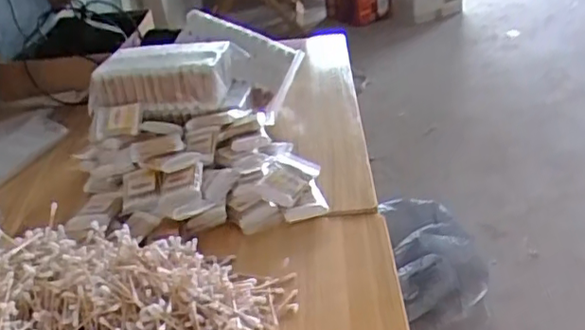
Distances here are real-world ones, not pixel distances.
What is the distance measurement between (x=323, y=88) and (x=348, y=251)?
48.7 centimetres

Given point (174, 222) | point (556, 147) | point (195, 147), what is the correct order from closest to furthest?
point (174, 222) → point (195, 147) → point (556, 147)

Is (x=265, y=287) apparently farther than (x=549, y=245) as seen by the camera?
No

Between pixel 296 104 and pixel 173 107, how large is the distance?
0.244 metres

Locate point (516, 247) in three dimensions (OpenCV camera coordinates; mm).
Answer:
(517, 191, 1360)

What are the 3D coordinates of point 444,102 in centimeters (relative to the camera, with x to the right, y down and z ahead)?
(47.1, -19.2, 182.7)

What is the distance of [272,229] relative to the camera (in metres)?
0.796

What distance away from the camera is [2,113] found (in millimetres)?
1106

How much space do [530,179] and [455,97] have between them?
40.9 centimetres

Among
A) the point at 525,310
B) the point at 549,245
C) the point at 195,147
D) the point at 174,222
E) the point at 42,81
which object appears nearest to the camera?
the point at 174,222

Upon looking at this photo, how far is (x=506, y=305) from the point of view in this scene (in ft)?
4.099

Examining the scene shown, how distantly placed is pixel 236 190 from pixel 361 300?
243 millimetres

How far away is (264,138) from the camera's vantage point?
0.887m

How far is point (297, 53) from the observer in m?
1.100

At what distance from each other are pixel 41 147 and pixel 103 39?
0.289 m

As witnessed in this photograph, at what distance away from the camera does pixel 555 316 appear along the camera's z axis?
1.243 meters

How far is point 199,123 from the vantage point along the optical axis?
910mm

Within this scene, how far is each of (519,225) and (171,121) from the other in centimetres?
91.5

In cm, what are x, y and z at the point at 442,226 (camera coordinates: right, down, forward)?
(33.1, 13.5, 129.9)

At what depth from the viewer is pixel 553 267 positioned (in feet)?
4.390

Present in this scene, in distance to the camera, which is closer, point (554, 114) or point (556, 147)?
point (556, 147)

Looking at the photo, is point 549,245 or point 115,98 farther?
point 549,245

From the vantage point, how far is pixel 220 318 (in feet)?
1.966
